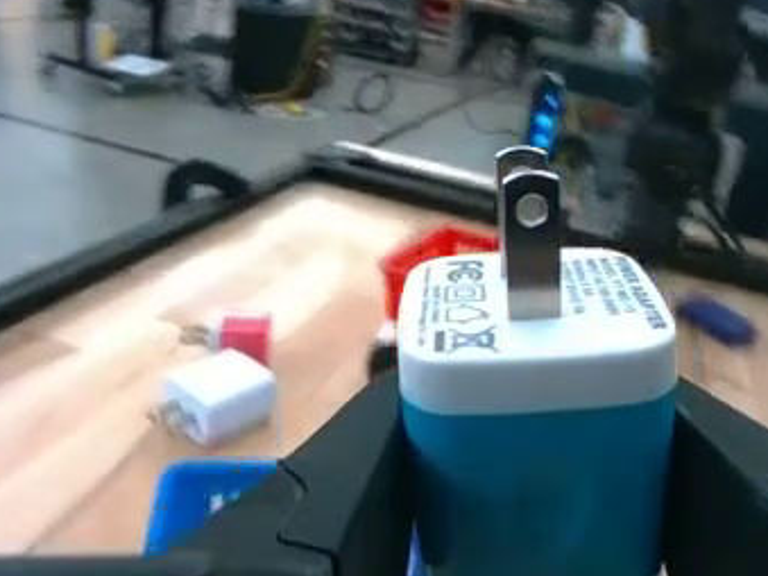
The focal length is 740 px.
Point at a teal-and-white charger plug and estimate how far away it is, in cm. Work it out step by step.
Pixel: (540, 413)
Endpoints: (399, 383), (676, 383)
Size in pixels = 676 - 399 = 277 px
Real size ≈ 3.2 cm
Distance = focal length · real size / size in pixels = 740 · 3.2 / 277 = 8.5 cm
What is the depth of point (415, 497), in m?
0.089
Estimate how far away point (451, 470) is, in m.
0.085
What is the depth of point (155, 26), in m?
4.250
